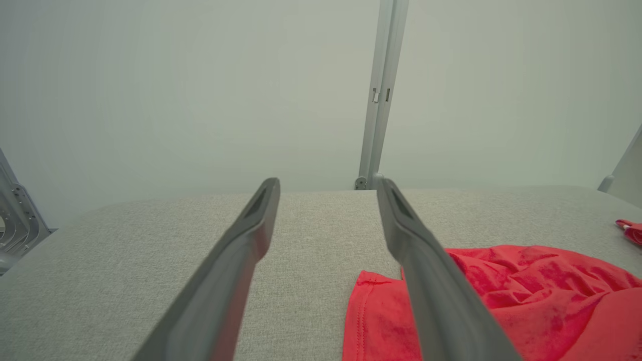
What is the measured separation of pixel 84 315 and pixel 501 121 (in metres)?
0.98

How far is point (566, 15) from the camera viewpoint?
0.61 metres

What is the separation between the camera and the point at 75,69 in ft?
1.75

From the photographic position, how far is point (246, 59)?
0.57 m

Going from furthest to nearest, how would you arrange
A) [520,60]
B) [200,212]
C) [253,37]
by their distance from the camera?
1. [520,60]
2. [253,37]
3. [200,212]

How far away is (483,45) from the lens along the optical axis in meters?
0.63

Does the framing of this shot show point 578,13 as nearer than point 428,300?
No

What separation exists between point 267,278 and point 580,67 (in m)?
1.02

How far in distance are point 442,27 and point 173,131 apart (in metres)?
0.73

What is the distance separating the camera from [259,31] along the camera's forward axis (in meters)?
0.55

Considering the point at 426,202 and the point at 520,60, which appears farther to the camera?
the point at 520,60

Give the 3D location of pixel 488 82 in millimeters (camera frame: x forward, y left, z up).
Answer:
(675, -476, 254)

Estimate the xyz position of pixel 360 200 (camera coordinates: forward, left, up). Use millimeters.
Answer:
(419, -71, -47)

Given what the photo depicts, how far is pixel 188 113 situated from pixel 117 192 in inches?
13.03

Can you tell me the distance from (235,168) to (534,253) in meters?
0.65

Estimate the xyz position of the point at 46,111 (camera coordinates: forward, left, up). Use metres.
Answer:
(0.564, 0.667, 0.152)

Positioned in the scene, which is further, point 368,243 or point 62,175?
point 62,175

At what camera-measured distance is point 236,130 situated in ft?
2.12

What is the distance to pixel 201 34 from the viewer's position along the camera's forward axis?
53.8cm

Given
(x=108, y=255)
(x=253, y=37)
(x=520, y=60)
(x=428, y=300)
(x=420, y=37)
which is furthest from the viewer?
(x=520, y=60)

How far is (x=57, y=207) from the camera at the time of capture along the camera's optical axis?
2.247 ft

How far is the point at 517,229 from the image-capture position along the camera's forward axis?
353 millimetres

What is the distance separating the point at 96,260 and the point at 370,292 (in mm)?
319
